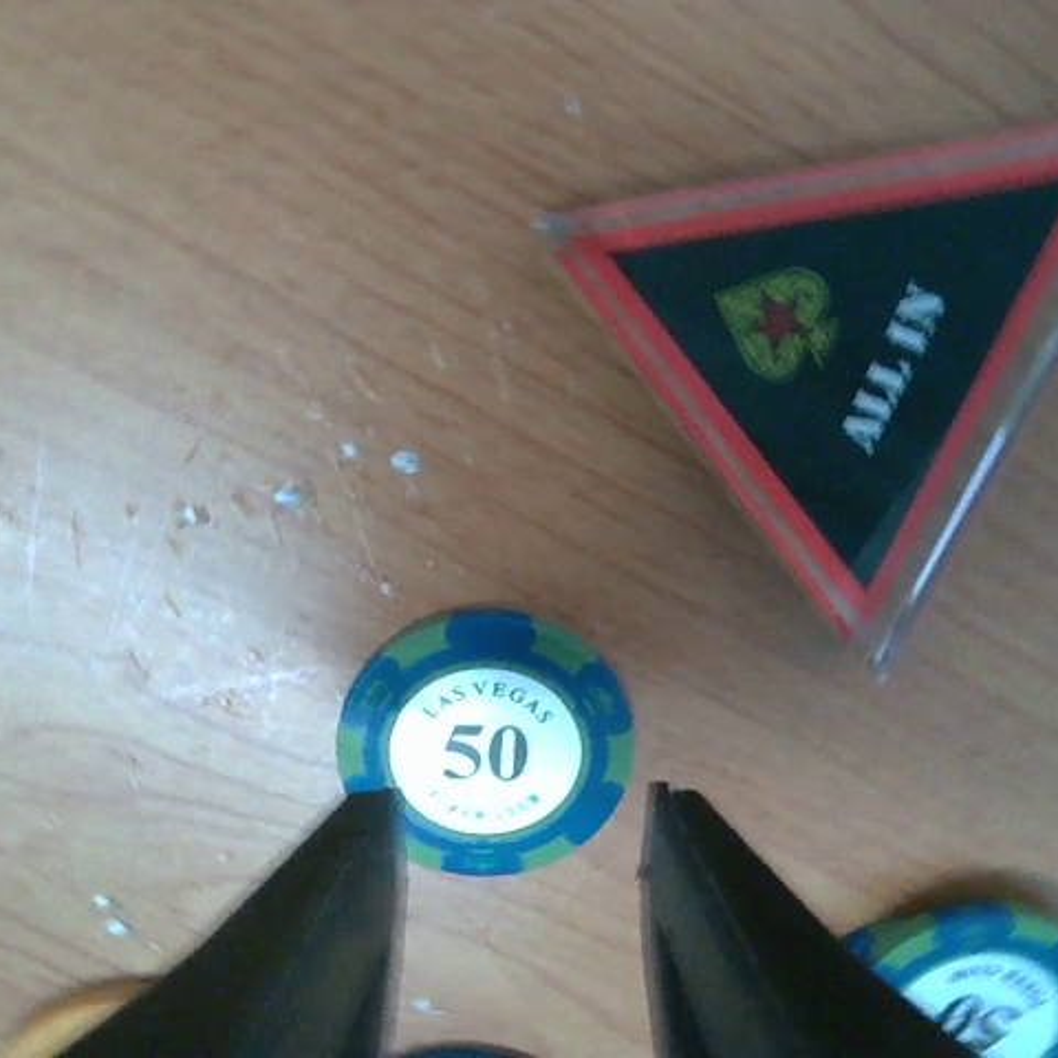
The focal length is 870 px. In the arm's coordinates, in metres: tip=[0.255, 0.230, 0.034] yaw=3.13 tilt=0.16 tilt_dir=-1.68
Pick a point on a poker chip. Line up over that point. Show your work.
Poker chip: pixel (490, 715)
Going straight down, the gripper lands at: (520, 734)
Error right in the picture ≈ -0.004 m
Error up in the picture ≈ 0.003 m
Picture right, in the arm's axes = (cos(yaw), sin(yaw)) = (cos(3.13), sin(3.13)) = (-1.000, 0.012)
Picture up, in the arm's axes = (-sin(yaw), cos(yaw)) = (-0.012, -1.000)
Move = error right * picture right + error up * picture up = -0.004 * (-1.000, 0.012) + 0.003 * (-0.012, -1.000) = (0.004, -0.003) m
New position = tip + move = (0.255, 0.230) + (0.004, -0.003) = (0.259, 0.227) m
Length of the move = sqrt(0.004^2 + (-0.003)^2) = 0.005 m
Lined up to begin with (within 0.02 m)? 0.005 < 0.02, so yes
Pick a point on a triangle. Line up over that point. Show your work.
Triangle: pixel (851, 329)
Going straight down, the gripper lands at: (520, 734)
Error right in the picture ≈ 0.037 m
Error up in the picture ≈ 0.053 m
Picture right, in the arm's axes = (cos(yaw), sin(yaw)) = (cos(3.13), sin(3.13)) = (-1.000, 0.012)
Picture up, in the arm's axes = (-sin(yaw), cos(yaw)) = (-0.012, -1.000)
Move = error right * picture right + error up * picture up = 0.037 * (-1.000, 0.012) + 0.053 * (-0.012, -1.000) = (-0.038, -0.053) m
New position = tip + move = (0.255, 0.230) + (-0.038, -0.053) = (0.217, 0.177) m
Length of the move = sqrt((-0.038)^2 + (-0.053)^2) = 0.065 m
Lined up to begin with (within 0.02 m)? 0.065 >= 0.02, so no
